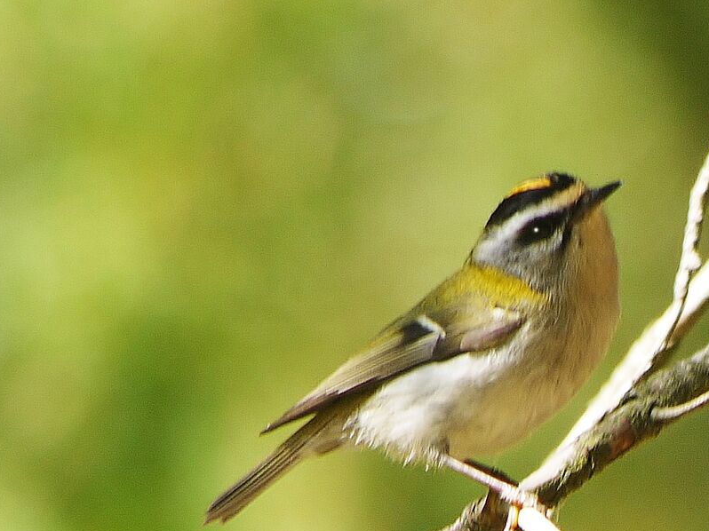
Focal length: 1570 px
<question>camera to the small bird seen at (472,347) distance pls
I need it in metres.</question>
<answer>about 0.259 metres</answer>
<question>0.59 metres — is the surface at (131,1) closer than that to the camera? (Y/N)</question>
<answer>Y</answer>
